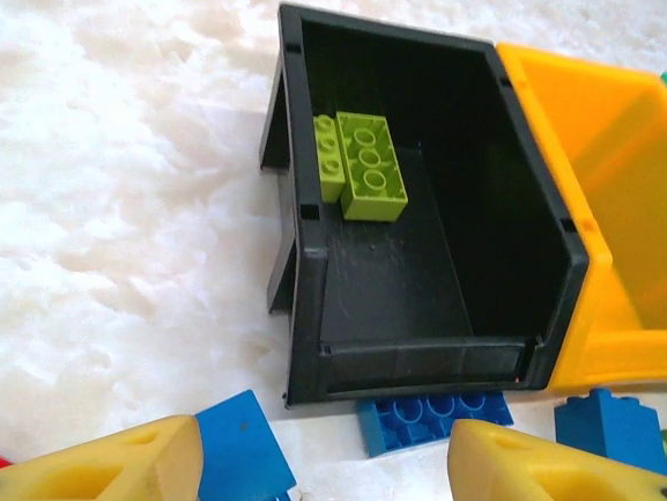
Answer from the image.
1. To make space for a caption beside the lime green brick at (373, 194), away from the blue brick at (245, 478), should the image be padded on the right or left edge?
right
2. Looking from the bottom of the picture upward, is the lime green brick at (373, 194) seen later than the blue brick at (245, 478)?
yes
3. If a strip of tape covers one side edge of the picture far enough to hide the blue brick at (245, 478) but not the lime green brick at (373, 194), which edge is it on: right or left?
left
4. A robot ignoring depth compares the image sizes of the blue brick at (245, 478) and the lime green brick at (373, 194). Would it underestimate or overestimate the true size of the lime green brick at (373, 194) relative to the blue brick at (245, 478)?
underestimate
